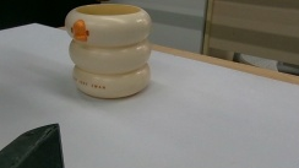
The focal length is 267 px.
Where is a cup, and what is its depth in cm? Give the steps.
Location: (109, 50)
Endpoints: (69, 51), (150, 51)
Size in the image = 150 - 69 = 81 px
Physical size ≈ 9.6 cm
Distance = focal length * physical size / size in the image = 267 * 9.6 / 81 = 31.6 cm
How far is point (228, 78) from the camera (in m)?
0.407
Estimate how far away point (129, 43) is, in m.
0.303
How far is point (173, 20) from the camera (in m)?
1.579
